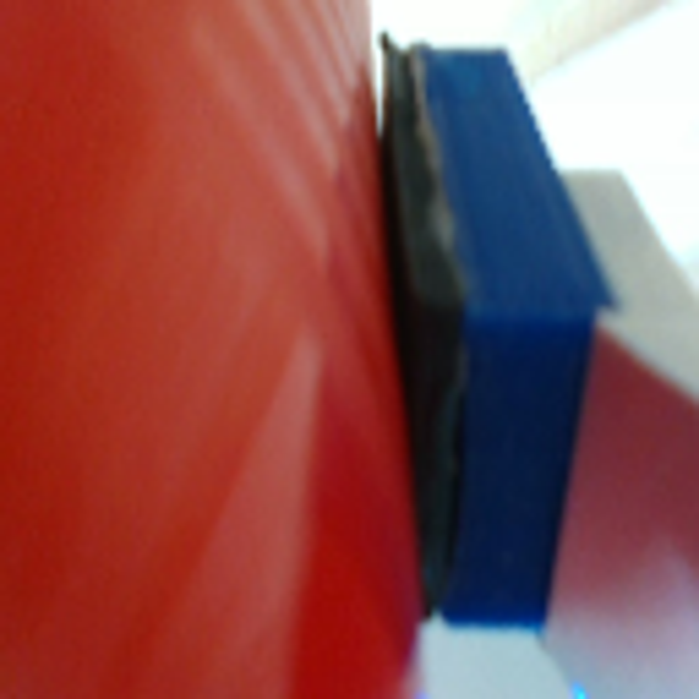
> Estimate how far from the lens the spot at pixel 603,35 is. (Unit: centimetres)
23.0 cm
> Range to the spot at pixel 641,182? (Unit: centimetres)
25.8 cm
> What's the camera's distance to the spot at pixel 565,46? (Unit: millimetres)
230 mm
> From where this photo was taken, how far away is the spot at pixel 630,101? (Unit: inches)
9.5 in
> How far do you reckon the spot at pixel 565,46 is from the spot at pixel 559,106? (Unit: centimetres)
1.6 cm
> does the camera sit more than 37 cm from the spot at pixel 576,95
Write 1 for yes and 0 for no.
0
